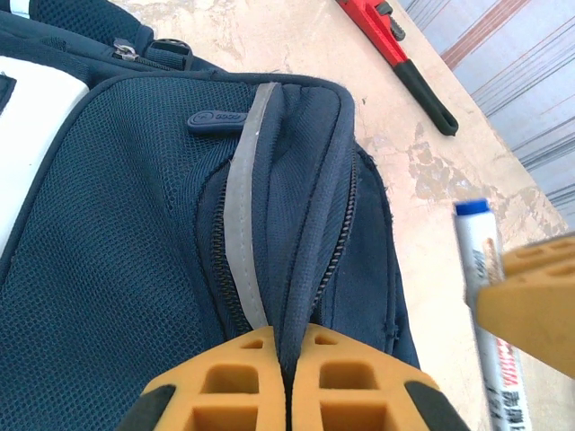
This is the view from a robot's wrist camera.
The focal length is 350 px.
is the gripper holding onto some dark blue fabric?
yes, its yellow fingers are pinching the dark blue fabric.
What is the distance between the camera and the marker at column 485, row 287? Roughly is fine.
5 inches.
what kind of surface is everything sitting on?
a beige, stone-look surface
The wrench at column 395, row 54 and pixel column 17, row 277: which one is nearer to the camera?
Pixel column 17, row 277.
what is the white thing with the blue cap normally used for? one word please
writing
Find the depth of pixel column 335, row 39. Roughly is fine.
18 inches.
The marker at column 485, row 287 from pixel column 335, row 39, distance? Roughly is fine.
16 inches.
